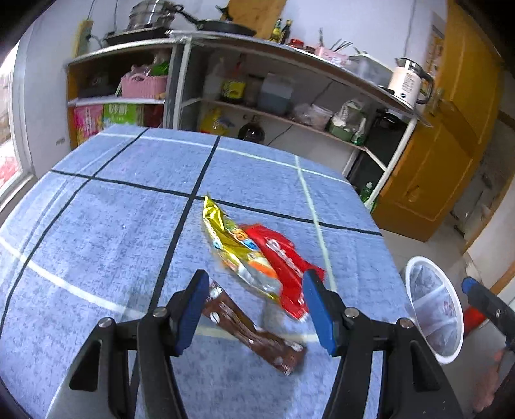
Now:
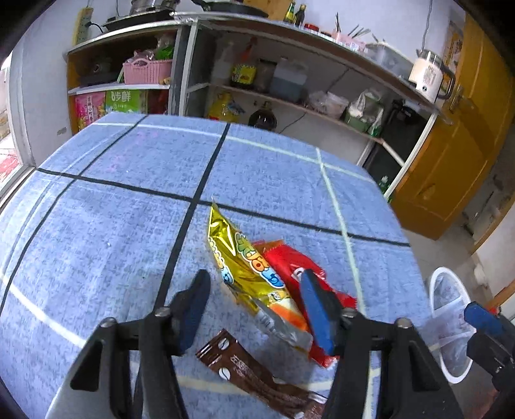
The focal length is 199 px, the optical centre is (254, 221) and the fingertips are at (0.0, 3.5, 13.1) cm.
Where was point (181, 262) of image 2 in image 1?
[182, 238]
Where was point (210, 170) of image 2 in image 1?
[204, 174]
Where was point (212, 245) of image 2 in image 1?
[206, 223]
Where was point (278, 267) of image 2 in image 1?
[256, 239]
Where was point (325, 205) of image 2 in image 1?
[299, 201]
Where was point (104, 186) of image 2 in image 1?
[116, 185]
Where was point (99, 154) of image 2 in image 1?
[109, 160]
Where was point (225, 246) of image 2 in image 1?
[216, 223]
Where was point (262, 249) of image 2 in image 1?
[245, 229]
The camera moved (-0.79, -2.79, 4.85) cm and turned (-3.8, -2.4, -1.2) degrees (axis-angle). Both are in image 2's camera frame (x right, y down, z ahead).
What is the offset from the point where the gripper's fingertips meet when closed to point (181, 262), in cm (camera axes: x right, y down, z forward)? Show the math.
Match in image 1: (182, 238)
Lens distortion: small
Without the rotation = (182, 238) rotated by (3.8, 2.4, 1.2) degrees = (191, 223)
Shift in y = 223 - 262 = -39 px
Pixels from centre = 223 - 221 = 2 px
Depth = (focal length * move down - pixels from centre * move ahead) / shift = (199 * (-2.79) - 2 * 4.85) / (-39) = (-555.21 - 9.7) / (-39) = -564.91 / (-39) = 14.5 cm
Right of the camera ~ -5.7 cm
Down from the camera ~ 3.2 cm
From the fingertips = (right, down, depth) - fingertips = (-5.7, 3.2, 14.5) - (0.0, 3.5, 13.1) = (-5.7, -0.3, 1.4) cm
Between the fingers? no
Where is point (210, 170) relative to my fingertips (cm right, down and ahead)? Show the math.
Match in image 1: (204, 174)
Lens distortion: small
Without the rotation = (204, 174) rotated by (3.8, 2.4, 1.2) degrees = (213, 159)
Shift in y = 159 - 170 = -11 px
Pixels from centre = 159 - 221 = -62 px
Depth = (focal length * move down - pixels from centre * move ahead) / shift = (199 * (-2.79) - (-62) * 4.85) / (-11) = (-555.21 - (-300.7)) / (-11) = -254.51 / (-11) = 23.1 cm
Right of the camera ~ -5.3 cm
Down from the camera ~ -6.2 cm
From the fingertips = (right, down, depth) - fingertips = (-5.3, -6.2, 23.1) - (0.0, 3.5, 13.1) = (-5.3, -9.7, 10.0) cm
Between the fingers? no
